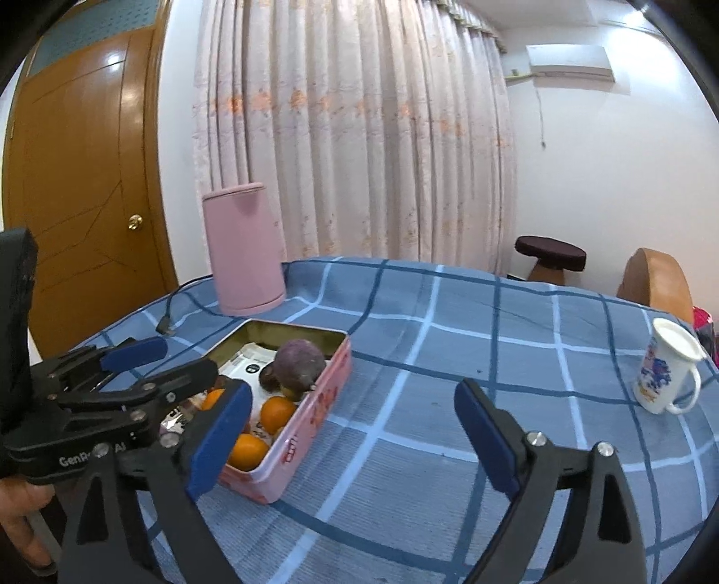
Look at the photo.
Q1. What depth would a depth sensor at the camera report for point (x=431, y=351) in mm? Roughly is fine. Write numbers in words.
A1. three hundred thirty-nine millimetres

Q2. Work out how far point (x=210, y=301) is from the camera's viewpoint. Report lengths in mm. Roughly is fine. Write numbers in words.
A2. five hundred sixteen millimetres

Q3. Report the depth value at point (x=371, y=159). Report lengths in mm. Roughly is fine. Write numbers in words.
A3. one thousand two hundred thirty-one millimetres

